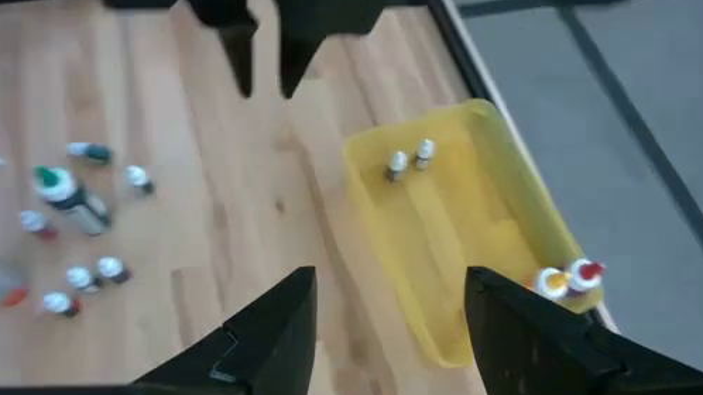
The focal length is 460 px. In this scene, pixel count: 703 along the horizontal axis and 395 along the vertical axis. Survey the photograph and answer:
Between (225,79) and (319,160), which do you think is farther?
(225,79)

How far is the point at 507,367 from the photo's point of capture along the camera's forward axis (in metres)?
0.090

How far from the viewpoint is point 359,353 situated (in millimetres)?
460

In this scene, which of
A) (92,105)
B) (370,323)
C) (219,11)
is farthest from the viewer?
(92,105)

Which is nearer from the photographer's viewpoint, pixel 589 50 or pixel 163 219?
pixel 163 219

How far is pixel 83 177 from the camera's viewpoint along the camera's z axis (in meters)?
0.512

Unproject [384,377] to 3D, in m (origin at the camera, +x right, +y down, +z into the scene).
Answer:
(0.033, 0.179, 0.452)

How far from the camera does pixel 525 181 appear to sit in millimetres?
527

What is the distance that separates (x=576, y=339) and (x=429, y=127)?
476 mm

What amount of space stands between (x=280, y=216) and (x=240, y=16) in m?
0.295

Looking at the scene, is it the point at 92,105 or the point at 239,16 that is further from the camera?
the point at 92,105

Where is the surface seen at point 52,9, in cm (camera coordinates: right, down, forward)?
(-39.1, -24.6, 61.0)

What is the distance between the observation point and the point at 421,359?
464mm

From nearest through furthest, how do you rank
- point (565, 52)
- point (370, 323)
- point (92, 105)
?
point (370, 323), point (92, 105), point (565, 52)

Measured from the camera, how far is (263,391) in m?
0.063

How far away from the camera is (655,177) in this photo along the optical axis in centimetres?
163.8

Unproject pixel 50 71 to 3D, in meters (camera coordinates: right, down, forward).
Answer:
(-0.368, -0.154, 0.567)

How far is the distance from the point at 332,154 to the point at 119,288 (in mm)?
273

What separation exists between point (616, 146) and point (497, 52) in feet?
1.867

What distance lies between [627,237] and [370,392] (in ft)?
4.608

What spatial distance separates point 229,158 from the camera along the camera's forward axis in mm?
540

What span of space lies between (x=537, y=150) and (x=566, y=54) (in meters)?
0.512

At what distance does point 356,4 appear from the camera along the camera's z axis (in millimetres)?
204
